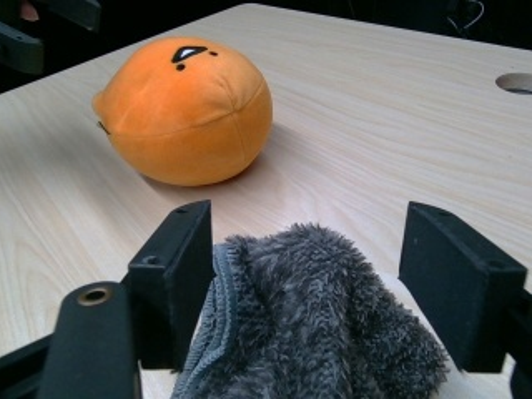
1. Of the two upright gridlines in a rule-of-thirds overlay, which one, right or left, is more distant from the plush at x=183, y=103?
right
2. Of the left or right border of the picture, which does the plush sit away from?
right
